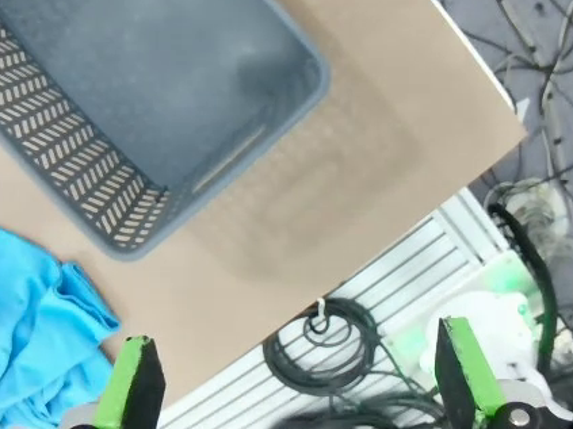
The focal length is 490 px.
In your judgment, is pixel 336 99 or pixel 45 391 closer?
pixel 336 99

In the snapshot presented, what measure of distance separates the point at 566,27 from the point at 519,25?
0.154 m

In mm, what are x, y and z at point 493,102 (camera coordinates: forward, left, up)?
(424, -192, 106)

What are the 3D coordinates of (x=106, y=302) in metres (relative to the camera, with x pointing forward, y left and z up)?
(0.540, 0.210, -0.101)

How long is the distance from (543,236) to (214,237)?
1.232m

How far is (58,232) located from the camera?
507 mm

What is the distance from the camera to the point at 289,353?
0.733 m

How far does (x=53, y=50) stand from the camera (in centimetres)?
42.5

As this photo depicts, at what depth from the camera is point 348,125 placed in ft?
1.456

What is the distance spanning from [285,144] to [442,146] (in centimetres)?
14.8

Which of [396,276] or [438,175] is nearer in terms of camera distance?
[438,175]

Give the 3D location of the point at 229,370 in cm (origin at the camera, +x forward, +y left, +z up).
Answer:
(75.8, 9.3, -24.8)

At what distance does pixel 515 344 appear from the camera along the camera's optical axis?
0.602m

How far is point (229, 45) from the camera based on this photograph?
16.46 inches

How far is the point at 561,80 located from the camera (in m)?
1.222

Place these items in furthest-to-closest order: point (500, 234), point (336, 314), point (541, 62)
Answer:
point (541, 62), point (336, 314), point (500, 234)

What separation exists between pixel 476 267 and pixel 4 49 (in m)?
0.639

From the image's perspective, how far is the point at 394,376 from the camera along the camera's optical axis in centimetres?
74.5

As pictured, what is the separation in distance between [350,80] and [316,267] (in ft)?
0.634

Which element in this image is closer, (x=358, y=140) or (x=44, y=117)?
(x=44, y=117)

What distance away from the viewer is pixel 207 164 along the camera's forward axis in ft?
1.446

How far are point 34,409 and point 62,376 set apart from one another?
3.58 inches

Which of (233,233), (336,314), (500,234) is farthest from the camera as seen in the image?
(336,314)
